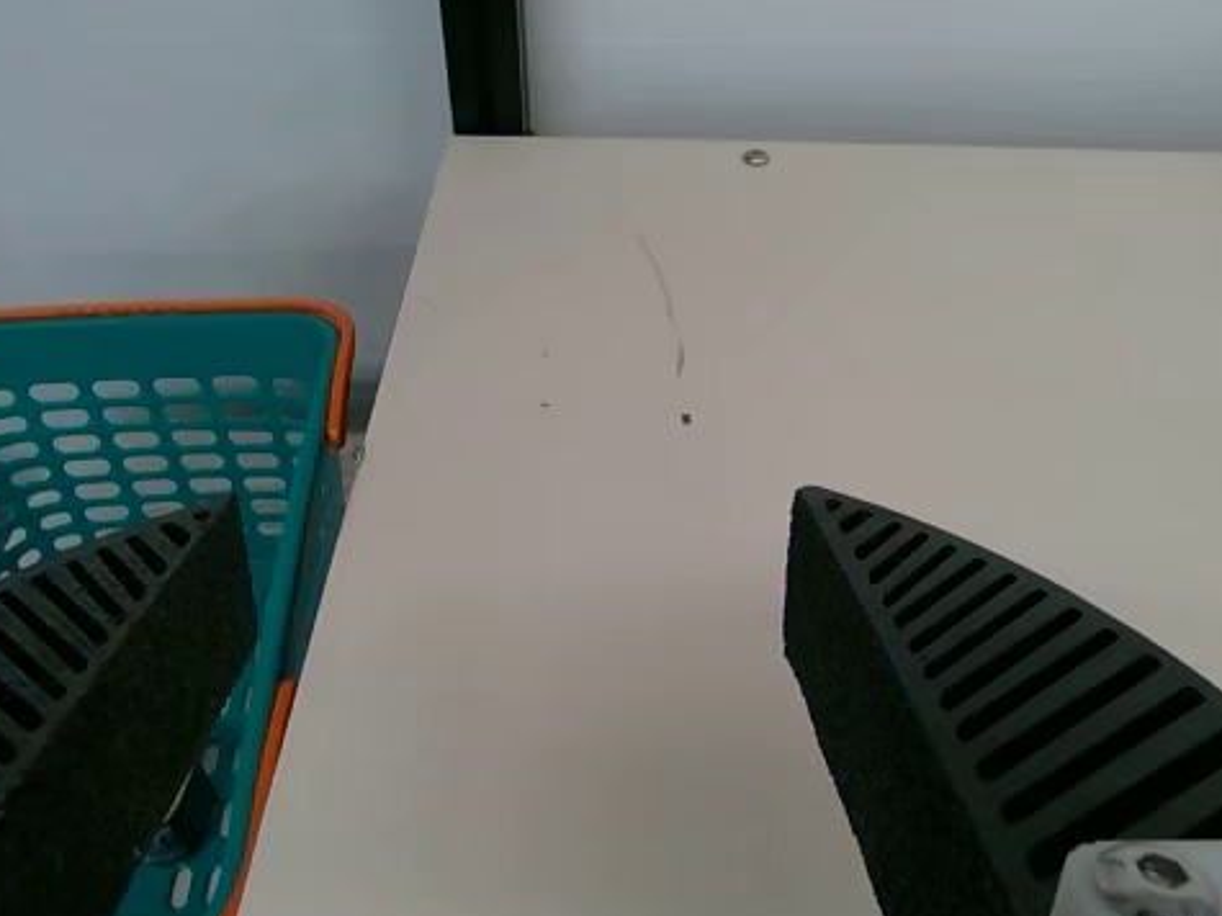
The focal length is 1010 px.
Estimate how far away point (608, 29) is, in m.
0.560
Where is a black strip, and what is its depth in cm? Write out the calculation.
Position in the image: (474, 65)
Endpoints: (442, 22), (522, 17)
Apparent size = √((522 - 442)² + (22 - 17)²) = 80 px
Actual size ≈ 4.2 cm
Depth = focal length × actual size / apparent size = 1010 × 4.2 / 80 = 53.0 cm
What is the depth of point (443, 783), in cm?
30.7
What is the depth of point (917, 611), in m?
0.104
